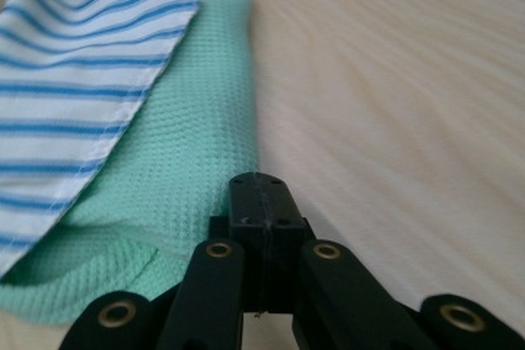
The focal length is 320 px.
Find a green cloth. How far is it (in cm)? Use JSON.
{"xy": [191, 168], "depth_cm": 9.2}
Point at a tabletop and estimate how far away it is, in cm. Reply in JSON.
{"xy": [409, 110], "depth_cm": 12.8}
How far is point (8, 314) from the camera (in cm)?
11.8
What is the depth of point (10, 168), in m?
0.093
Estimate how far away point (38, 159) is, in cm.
9.3
